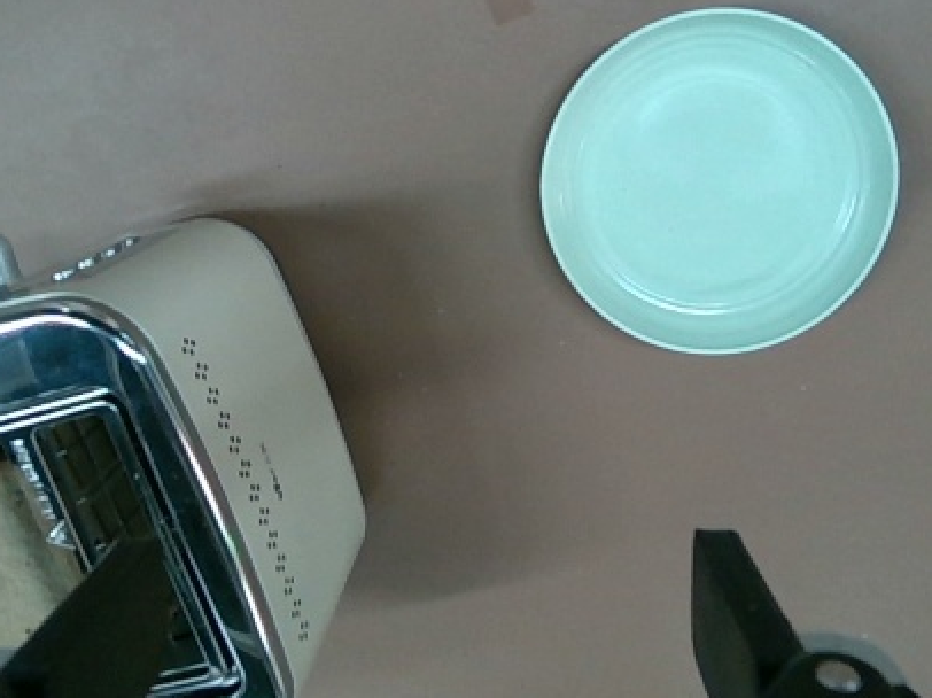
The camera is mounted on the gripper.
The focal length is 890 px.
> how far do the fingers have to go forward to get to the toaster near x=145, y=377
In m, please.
I'd say 0.22 m.
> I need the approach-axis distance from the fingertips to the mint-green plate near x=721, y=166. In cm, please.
Approximately 36 cm.
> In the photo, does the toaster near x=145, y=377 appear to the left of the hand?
Yes
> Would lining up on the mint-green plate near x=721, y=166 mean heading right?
Yes
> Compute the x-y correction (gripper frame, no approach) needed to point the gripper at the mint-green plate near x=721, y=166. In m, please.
Move the gripper 0.14 m to the right and 0.06 m up.
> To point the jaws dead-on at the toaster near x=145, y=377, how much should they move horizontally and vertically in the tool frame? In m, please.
In the gripper's frame, pointing the fingers straight at the toaster near x=145, y=377 calls for a shift of 0.14 m to the left and 0.03 m down.
